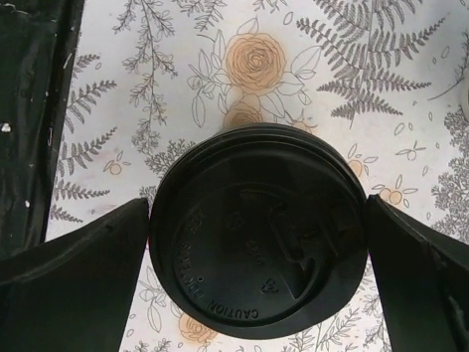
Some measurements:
What's the z-distance of the lid at pixel (258, 235) from the camera? In cm, please. Leave out the unit.
14.7
the lid at pixel (258, 235), width
In cm, please. Leave out the unit.
8.1
